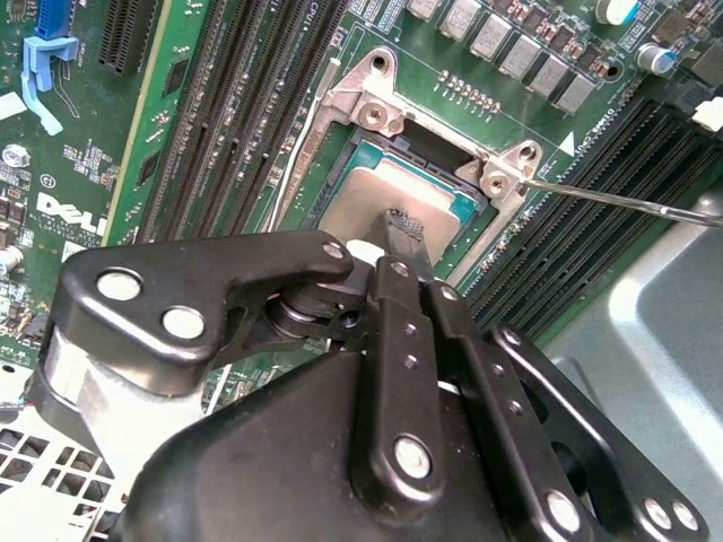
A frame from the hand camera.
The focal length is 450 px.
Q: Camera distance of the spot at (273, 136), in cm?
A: 14.2 cm
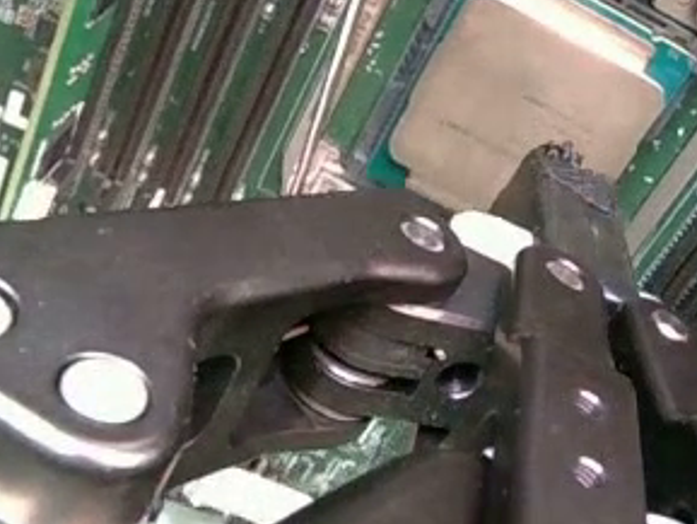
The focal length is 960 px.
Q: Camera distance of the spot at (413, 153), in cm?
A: 18.8 cm
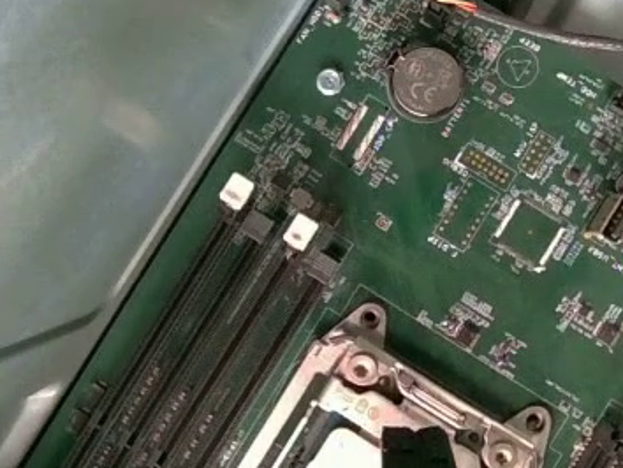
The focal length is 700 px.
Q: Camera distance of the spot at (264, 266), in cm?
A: 20.0 cm
